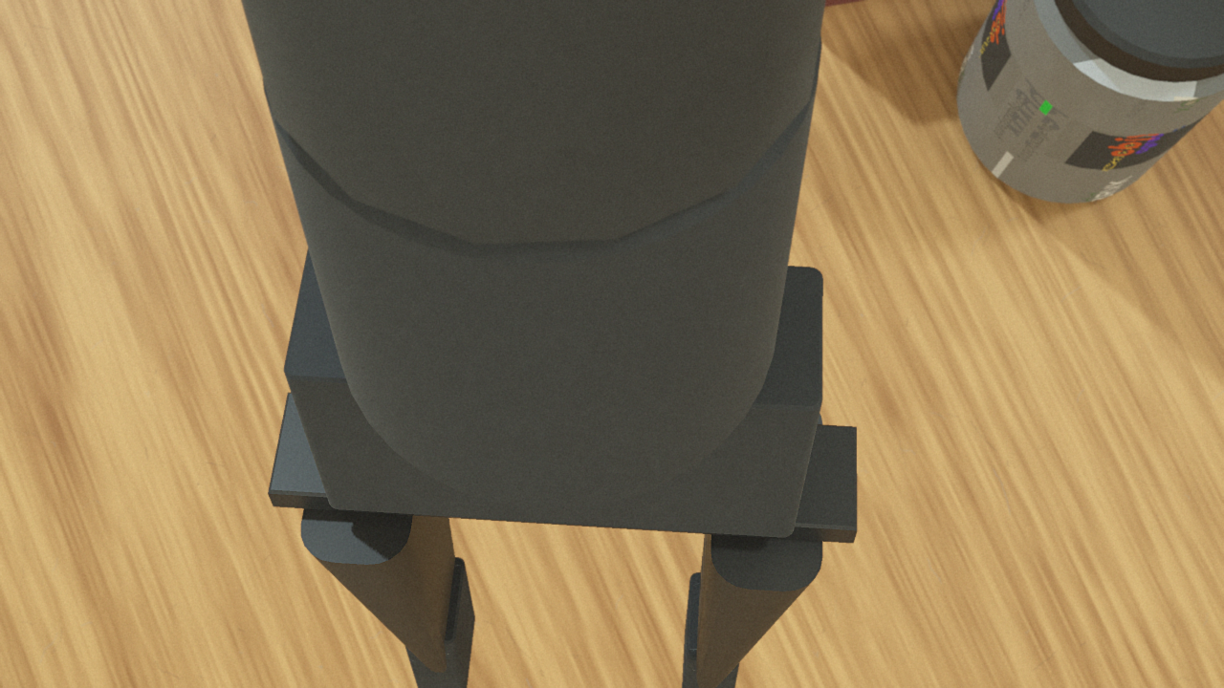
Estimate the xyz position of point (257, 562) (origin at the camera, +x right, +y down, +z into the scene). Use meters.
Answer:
(-0.117, 0.072, 0.544)

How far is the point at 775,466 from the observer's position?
244mm

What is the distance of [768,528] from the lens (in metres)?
0.262

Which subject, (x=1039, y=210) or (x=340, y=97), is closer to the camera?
(x=340, y=97)

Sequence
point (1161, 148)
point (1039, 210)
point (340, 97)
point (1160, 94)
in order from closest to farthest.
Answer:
point (340, 97) < point (1160, 94) < point (1161, 148) < point (1039, 210)

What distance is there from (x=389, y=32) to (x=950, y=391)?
17.14 inches

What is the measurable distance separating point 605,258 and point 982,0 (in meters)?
0.447

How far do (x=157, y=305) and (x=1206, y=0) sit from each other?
1.136 feet

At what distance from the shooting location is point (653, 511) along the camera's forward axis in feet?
0.852

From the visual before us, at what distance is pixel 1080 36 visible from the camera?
453mm

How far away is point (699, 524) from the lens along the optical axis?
0.861 feet

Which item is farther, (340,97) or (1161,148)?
(1161,148)

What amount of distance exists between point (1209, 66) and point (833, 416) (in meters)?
0.172

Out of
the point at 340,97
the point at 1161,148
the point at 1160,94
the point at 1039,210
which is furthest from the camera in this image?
the point at 1039,210

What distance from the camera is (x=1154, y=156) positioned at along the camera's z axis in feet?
1.705

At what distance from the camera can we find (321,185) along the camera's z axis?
0.565ft

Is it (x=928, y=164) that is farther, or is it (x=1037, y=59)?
(x=928, y=164)

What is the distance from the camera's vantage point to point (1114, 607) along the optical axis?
540 mm

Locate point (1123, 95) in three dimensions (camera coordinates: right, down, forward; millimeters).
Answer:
(143, -70, 460)

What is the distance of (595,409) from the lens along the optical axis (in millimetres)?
195

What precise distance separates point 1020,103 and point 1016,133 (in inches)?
0.74

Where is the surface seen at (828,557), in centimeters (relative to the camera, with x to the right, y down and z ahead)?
(7.2, 7.1, 54.3)

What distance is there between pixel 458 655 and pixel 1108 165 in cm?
28.9
